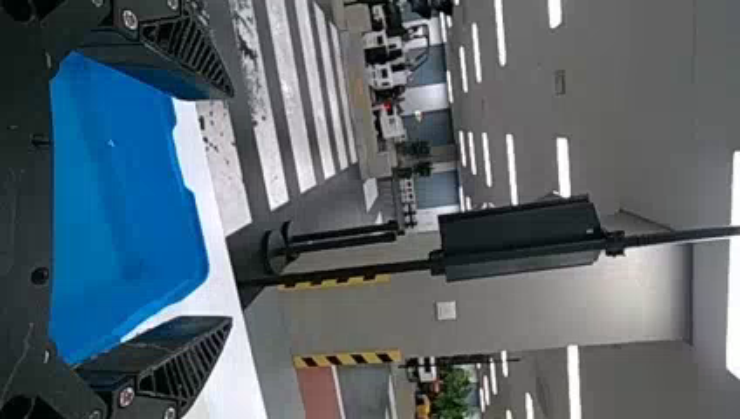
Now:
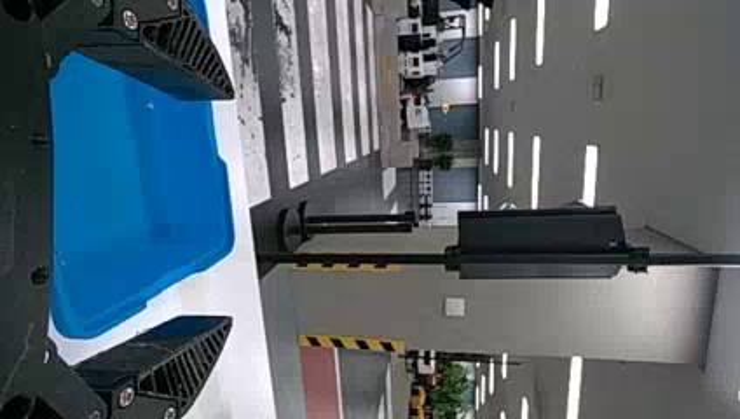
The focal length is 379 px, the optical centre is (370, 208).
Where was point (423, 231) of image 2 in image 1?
[408, 238]
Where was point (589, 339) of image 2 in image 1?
[578, 326]
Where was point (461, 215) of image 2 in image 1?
[441, 219]
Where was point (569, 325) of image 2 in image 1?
[559, 315]
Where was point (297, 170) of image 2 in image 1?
[276, 191]
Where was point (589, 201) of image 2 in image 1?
[565, 192]
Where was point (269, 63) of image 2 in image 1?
[237, 89]
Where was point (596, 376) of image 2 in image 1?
[593, 363]
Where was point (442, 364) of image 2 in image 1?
[443, 369]
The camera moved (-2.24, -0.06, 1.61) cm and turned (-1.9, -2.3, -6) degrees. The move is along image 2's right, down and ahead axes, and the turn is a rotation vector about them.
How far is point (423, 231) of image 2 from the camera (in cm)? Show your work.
Same point in image 1: (408, 238)
Lens distortion: small
With the camera's turn undone = (408, 238) rotated by (1.9, 2.3, 6) degrees = (421, 230)
Disparity in x = 421 - 423 = -2 px, too small to triangulate
Estimated depth ≈ 309.9 cm
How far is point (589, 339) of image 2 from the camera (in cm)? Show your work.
Same point in image 1: (578, 326)
Lens distortion: small
With the camera's turn undone = (578, 326) rotated by (1.9, 2.3, 6) degrees = (583, 337)
Disparity in x = 583 - 589 = -6 px, too small to triangulate
Estimated depth ≈ 243.8 cm
